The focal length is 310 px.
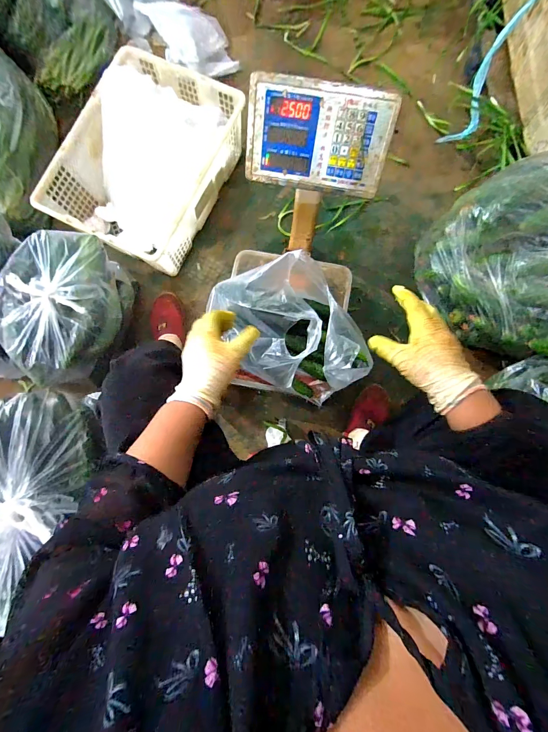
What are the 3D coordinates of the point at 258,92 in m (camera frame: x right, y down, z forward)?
(-0.025, -0.440, 0.501)

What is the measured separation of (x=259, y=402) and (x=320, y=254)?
1.498ft

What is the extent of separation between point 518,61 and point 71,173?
3.711 ft

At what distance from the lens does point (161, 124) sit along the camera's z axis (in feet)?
2.578

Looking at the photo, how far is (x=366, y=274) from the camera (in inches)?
35.68

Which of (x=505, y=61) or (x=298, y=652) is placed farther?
(x=505, y=61)

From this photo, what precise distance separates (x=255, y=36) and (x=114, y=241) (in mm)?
879

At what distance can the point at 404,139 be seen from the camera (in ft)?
3.094

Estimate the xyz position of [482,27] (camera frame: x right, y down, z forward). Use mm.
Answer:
(526, -852, 783)

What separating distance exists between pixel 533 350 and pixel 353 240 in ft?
1.771

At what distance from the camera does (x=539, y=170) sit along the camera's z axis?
540 mm

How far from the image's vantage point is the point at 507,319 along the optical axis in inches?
22.41

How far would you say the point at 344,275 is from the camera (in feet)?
2.585

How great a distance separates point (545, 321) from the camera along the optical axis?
55.1 centimetres

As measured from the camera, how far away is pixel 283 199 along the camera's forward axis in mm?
924

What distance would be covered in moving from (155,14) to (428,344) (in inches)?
49.08

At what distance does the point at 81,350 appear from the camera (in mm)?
694

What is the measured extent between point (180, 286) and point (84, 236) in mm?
252

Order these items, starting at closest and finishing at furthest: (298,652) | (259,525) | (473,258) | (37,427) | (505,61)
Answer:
1. (298,652)
2. (259,525)
3. (37,427)
4. (473,258)
5. (505,61)

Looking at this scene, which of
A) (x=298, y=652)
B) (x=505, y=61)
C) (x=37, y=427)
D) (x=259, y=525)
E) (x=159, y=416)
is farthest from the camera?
(x=505, y=61)

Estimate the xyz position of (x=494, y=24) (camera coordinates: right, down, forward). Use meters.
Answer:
(0.539, -0.834, 0.759)

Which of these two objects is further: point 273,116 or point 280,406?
point 280,406
